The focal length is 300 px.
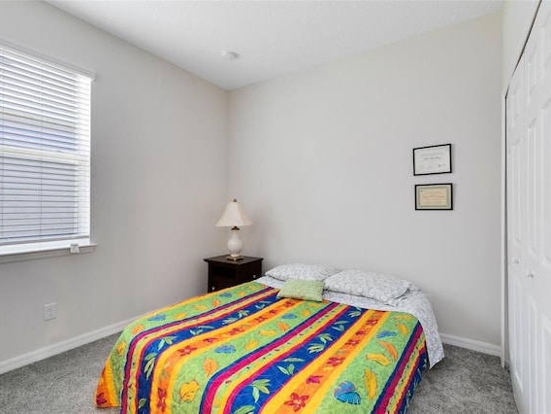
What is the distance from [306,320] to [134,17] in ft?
8.60

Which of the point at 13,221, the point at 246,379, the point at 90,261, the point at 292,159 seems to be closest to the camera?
the point at 246,379

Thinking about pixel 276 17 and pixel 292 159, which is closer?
pixel 276 17

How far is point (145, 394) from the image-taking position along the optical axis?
1467 mm

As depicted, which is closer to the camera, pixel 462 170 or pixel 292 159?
pixel 462 170

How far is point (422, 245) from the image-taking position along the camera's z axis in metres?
2.57

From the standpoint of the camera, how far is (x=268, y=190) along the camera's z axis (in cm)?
353

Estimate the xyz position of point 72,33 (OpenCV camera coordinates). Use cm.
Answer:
(-160, -137, 244)

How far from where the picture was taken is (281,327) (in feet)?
5.94

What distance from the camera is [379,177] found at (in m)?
2.78

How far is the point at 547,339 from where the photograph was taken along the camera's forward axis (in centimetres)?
104

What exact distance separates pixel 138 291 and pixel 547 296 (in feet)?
9.74

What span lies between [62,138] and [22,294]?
119cm

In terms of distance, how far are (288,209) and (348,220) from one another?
0.71 metres

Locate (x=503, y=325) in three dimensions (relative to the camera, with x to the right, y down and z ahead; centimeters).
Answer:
(159, 82, 206)

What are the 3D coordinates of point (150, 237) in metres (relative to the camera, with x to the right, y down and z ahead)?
(-1.22, 0.30, 3.01)

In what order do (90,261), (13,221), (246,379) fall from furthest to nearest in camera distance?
(90,261)
(13,221)
(246,379)

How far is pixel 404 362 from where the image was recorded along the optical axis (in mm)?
1577

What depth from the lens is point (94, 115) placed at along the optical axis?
8.45 feet

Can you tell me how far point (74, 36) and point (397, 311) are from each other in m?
3.22

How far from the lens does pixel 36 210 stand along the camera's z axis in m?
2.27

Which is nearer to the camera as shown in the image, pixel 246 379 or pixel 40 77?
pixel 246 379

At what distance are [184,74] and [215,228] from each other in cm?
178
